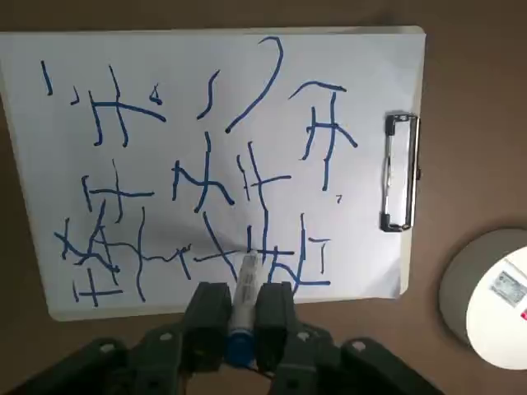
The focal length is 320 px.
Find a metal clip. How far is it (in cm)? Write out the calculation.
Location: (400, 174)
Opposite edges: (397, 232), (404, 112)
Size in pixels = √((404 − 397)² + (232 − 112)²) = 120 px
Actual size ≈ 9.7 cm
Distance = focal length × actual size ÷ size in pixels = 320 × 9.7 ÷ 120 = 25.9 cm
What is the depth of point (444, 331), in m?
0.300
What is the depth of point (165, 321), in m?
0.274
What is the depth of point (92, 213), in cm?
24.7
